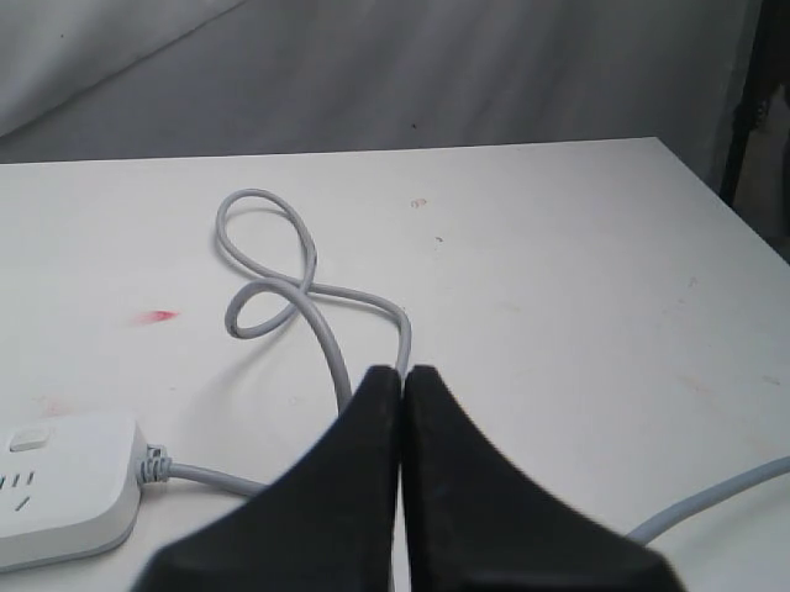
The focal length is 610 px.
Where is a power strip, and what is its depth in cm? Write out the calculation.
Position in the image: (69, 490)
Opposite edges: (73, 416), (73, 558)
Apparent size = 558 − 416 = 142 px
Actual size ≈ 7.0 cm
Distance = focal length × actual size ÷ apparent size = 610 × 7.0 ÷ 142 = 30.1 cm
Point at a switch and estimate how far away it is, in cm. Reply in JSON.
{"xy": [31, 438], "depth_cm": 30.5}
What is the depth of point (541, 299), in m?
0.45
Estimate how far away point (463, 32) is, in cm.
91.1
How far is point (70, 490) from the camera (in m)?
0.28
